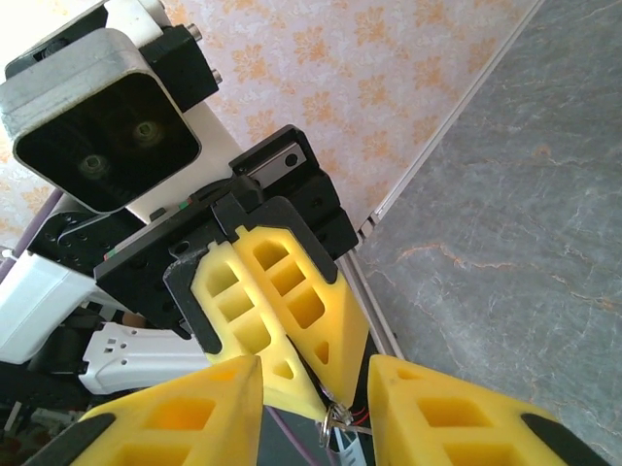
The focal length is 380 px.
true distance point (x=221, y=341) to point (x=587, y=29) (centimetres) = 52.1
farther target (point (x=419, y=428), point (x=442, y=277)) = point (x=442, y=277)
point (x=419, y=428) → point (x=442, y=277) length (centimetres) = 42.0
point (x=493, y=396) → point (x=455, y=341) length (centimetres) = 36.4
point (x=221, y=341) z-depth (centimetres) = 11.7
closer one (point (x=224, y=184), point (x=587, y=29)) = point (x=224, y=184)
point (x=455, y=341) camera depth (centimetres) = 40.3
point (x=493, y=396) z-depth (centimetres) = 7.0
